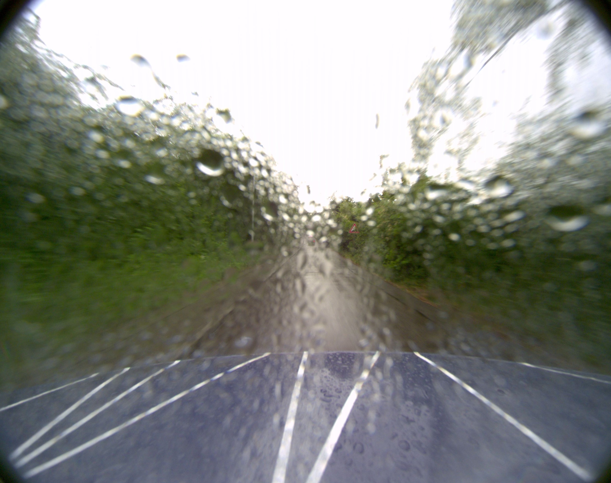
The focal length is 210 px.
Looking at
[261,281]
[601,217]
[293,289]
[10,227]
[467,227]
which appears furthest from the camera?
[261,281]

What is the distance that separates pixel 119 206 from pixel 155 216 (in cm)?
136

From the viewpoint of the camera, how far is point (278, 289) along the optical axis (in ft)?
24.6

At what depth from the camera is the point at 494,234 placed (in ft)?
12.8

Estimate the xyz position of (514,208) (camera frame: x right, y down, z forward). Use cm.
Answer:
(374, -63, 387)

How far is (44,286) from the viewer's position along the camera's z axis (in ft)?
11.5

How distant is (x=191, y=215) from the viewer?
349 inches

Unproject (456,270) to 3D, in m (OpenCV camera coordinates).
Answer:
(3.48, 0.61, 4.98)

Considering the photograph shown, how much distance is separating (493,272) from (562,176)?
70.7 inches

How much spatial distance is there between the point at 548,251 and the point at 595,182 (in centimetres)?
104

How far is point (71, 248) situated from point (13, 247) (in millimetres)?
1025

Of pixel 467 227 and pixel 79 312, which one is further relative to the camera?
pixel 467 227

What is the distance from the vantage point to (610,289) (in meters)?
2.54

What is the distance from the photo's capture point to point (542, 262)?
11.0 feet

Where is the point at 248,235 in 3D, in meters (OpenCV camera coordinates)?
(-4.15, -0.61, 15.33)

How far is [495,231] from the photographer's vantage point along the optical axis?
4.09 m

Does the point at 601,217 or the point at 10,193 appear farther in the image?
the point at 10,193

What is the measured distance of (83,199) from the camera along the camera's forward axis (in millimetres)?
4343

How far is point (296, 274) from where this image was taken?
10.8 meters

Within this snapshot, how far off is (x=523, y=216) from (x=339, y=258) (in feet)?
49.5

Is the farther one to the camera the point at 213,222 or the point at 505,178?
the point at 213,222

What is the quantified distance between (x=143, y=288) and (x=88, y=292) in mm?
812

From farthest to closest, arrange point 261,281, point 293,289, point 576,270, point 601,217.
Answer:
point 261,281
point 293,289
point 576,270
point 601,217
